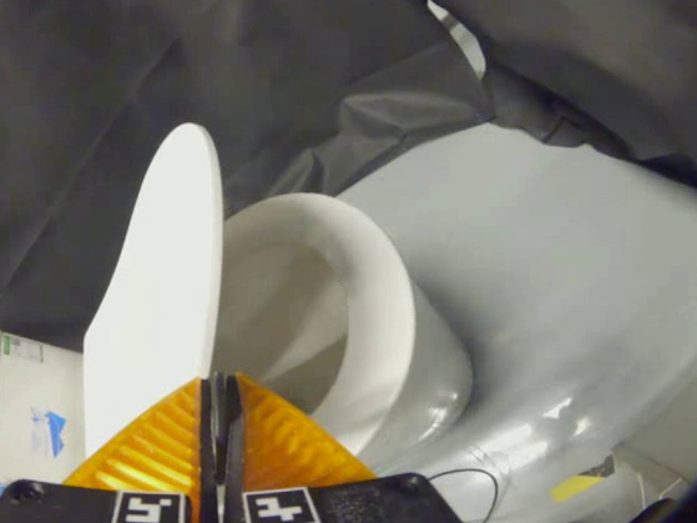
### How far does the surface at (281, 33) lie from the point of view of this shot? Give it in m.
It's 0.755 metres away.

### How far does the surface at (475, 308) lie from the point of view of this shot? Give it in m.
It's 0.724 metres away.

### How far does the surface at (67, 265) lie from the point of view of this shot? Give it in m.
It's 0.902 metres away.

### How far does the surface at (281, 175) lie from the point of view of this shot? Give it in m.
It's 1.079 metres away.

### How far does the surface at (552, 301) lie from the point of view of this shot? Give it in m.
It's 0.635 metres away.

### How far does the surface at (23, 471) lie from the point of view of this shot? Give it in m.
It's 0.297 metres away.

